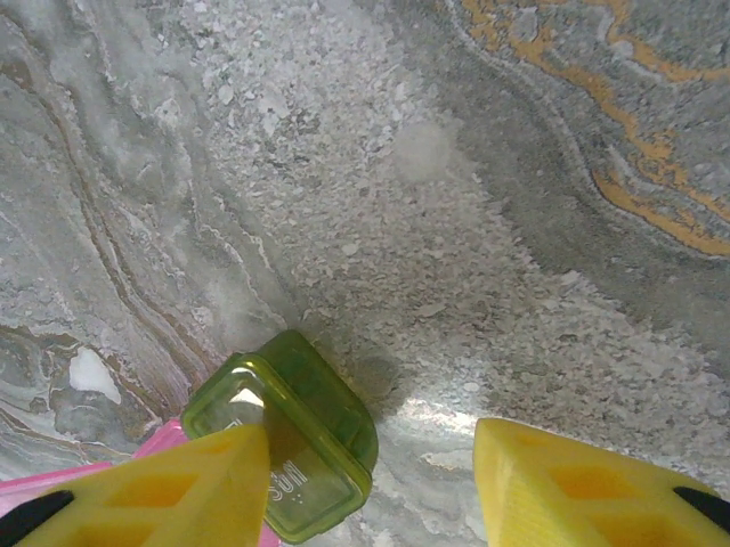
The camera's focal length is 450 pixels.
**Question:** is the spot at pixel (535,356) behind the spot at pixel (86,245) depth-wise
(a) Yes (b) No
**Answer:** (b) No

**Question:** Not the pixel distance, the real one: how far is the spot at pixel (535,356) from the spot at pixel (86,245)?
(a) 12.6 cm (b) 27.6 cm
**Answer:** (a) 12.6 cm

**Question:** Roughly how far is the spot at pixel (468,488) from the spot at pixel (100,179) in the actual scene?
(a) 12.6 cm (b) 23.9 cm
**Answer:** (a) 12.6 cm

